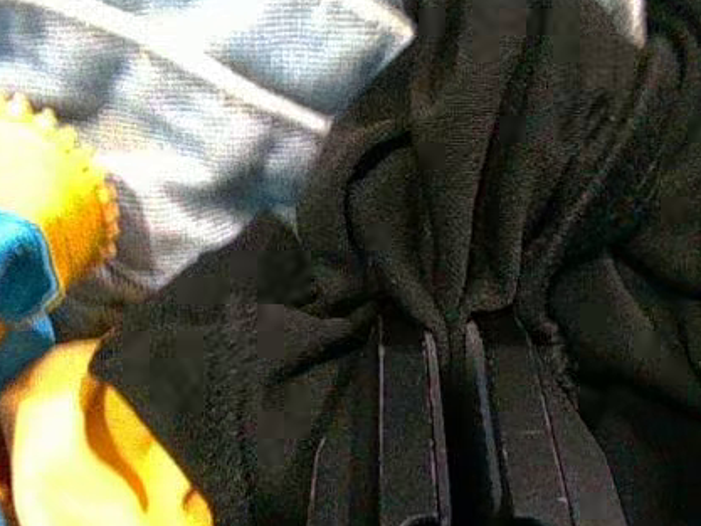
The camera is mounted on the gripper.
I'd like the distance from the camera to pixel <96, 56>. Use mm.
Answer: 99
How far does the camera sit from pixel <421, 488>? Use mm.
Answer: 69
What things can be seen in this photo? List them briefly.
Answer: Black fabric, pale blue fabric, yellow and blue items, dark gripper jaws
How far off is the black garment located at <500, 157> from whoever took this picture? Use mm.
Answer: 96
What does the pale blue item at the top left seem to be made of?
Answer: It seems to be made of woven fabric, possibly denim.
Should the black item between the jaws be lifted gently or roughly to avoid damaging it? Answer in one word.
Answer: Gently
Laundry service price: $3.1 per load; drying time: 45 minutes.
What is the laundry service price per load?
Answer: $3.1 per load
